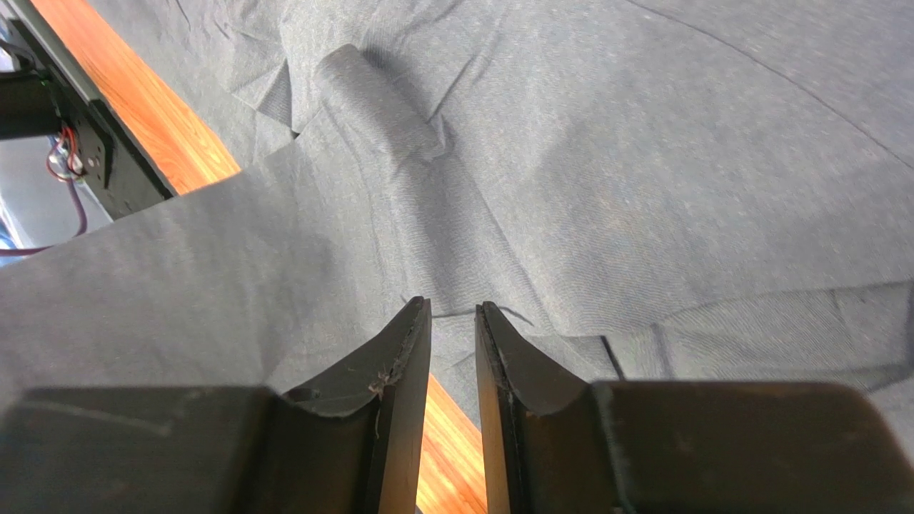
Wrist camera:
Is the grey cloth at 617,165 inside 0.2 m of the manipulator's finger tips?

Yep.

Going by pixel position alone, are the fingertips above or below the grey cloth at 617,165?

Below.

